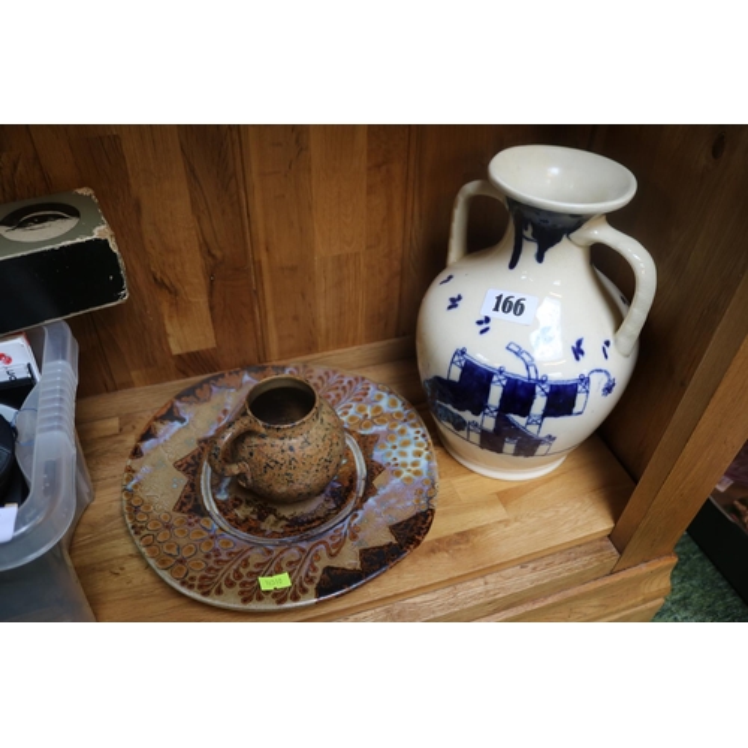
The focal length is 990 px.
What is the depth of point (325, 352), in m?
1.00
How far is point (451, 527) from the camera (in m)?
0.86
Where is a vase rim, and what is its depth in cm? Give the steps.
Position in the image: (561, 178)
Endpoints: (488, 168), (635, 190)
Size in pixels = √((635 - 488)² + (190 - 168)²) = 149 px
True size ≈ 12.0 cm
Distance = focal length × true size / size in pixels = 990 × 12.0 / 149 = 79.7 cm
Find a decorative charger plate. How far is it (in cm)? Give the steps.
Position in the image: (261, 530)
Endpoints: (126, 515), (434, 479)
Size in pixels = √((434 - 126)² + (515 - 479)²) = 310 px
True size ≈ 26.5 cm
Distance = focal length × true size / size in pixels = 990 × 26.5 / 310 = 84.6 cm
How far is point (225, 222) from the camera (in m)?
0.86
